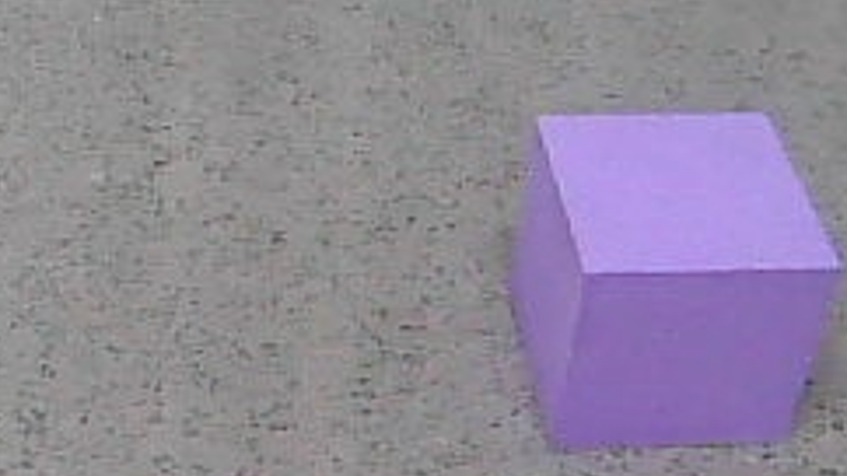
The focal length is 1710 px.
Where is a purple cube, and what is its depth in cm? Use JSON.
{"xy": [677, 274], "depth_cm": 39.2}
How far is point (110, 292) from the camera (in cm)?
46.6
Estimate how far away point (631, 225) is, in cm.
40.4
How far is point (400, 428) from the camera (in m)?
0.43
